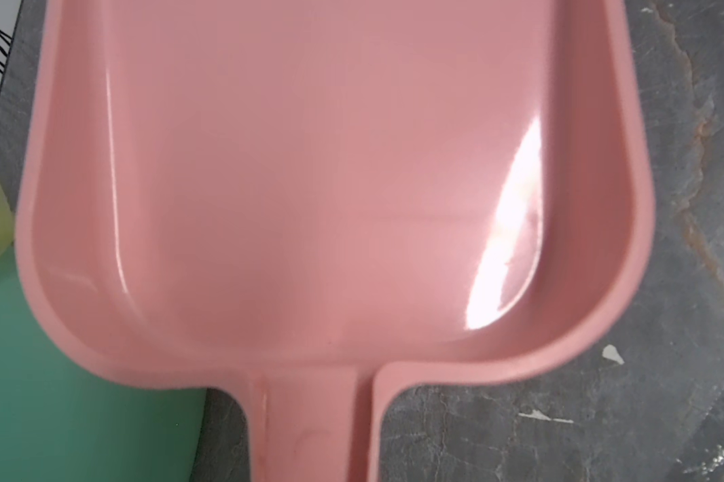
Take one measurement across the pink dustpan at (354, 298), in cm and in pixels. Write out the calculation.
True size ≈ 12.2 cm
Opposite edges: (30, 303), (631, 295)
Size in the image = √((631 − 30)² + (303 − 295)²) = 601 px
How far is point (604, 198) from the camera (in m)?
0.102
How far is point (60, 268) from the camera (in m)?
0.109
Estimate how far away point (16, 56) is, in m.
0.462
